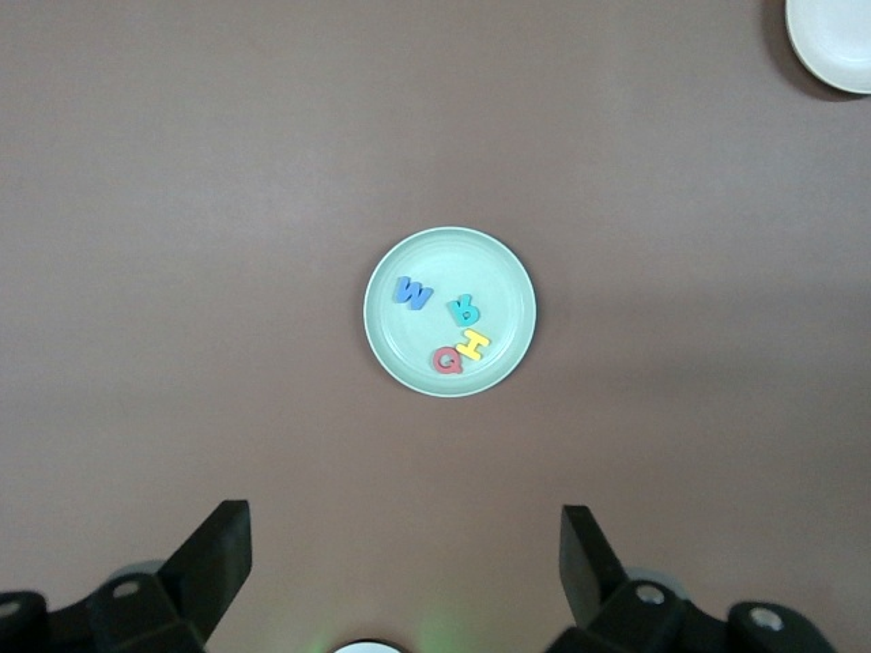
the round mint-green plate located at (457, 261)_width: 19.9cm
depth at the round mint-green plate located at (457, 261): 62.2cm
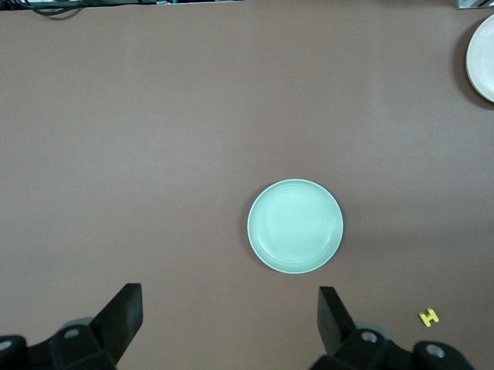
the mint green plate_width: 19.7cm
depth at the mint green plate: 64.2cm
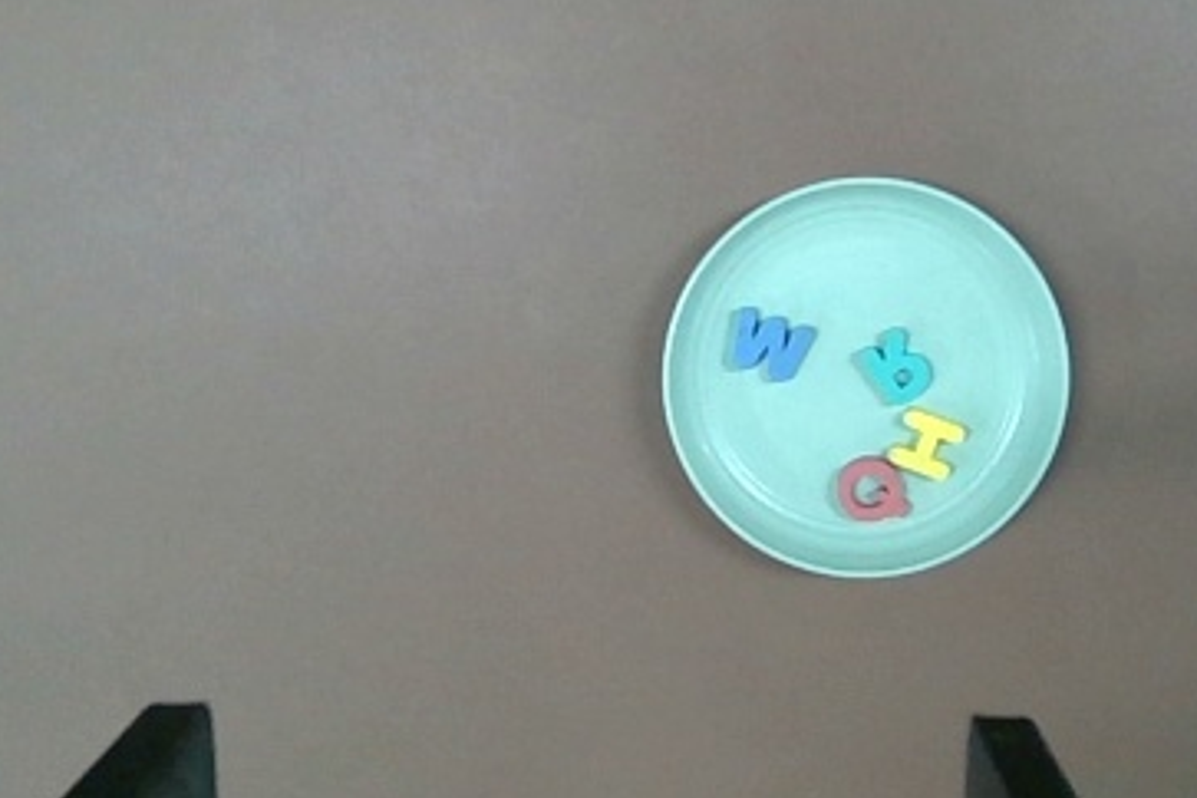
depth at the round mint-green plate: 64.6cm
